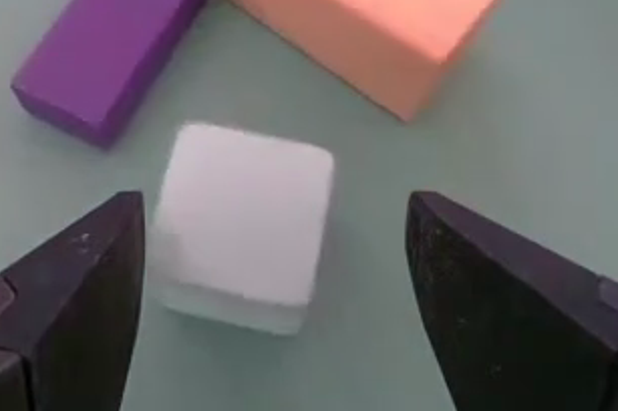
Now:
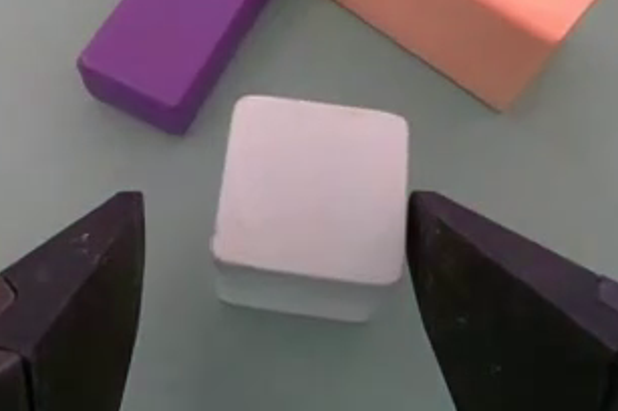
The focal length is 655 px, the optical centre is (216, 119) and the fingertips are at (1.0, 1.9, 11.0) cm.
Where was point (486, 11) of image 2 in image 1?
[380, 33]
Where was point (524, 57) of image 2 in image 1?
[418, 75]
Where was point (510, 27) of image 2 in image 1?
[402, 48]
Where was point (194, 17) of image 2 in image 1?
[119, 38]
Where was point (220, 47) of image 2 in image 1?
[144, 64]
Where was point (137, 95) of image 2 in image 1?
[67, 114]
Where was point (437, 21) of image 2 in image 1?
[341, 40]
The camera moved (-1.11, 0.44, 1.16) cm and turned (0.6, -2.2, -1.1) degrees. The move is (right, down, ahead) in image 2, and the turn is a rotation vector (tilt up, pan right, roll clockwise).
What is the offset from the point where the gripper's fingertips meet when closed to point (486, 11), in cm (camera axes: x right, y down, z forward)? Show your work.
In image 1: (380, 33)
Lens distortion: small
With the camera's turn undone = (380, 33) rotated by (-0.6, 2.2, 1.1) degrees = (408, 43)
Disparity in x = 408 - 486 = -78 px
Pixels from centre = 408 - 216 = 192 px
Depth = (focal length * move right - pixels from centre * move ahead) / disparity = (655 * (-1.11) - 192 * 1.16) / (-78) = (-727.05 - 222.72) / (-78) = -949.77 / (-78) = 12.2 cm
Right of the camera = (x - centre x) * depth / focal length = (486 - 216) * 12.2 / 655 = 5.0 cm
Down from the camera = (y - centre y) * depth / focal length = (11 - 119) * 12.2 / 655 = -2.0 cm
From the fingertips = (right, down, depth) - fingertips = (5.0, -2.0, 12.2) - (1.0, 1.9, 11.0) = (4.0, -3.9, 1.2) cm
Is that point where the fingertips would close? no
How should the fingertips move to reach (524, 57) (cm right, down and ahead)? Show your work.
In image 1: (418, 75)
Lens distortion: small
With the camera's turn undone = (418, 75) rotated by (-0.6, 2.2, 1.1) degrees = (447, 86)
Disparity in x = 447 - 524 = -77 px
Pixels from centre = 447 - 216 = 231 px
Depth = (focal length * move right - pixels from centre * move ahead) / disparity = (655 * (-1.11) - 231 * 1.16) / (-77) = (-727.05 - 267.96) / (-77) = -995.01 / (-77) = 12.9 cm
Right of the camera = (x - centre x) * depth / focal length = (524 - 216) * 12.9 / 655 = 6.1 cm
Down from the camera = (y - centre y) * depth / focal length = (57 - 119) * 12.9 / 655 = -1.2 cm
From the fingertips = (right, down, depth) - fingertips = (6.1, -1.2, 12.9) - (1.0, 1.9, 11.0) = (5.1, -3.1, 1.9) cm
Is that point where the fingertips would close? no
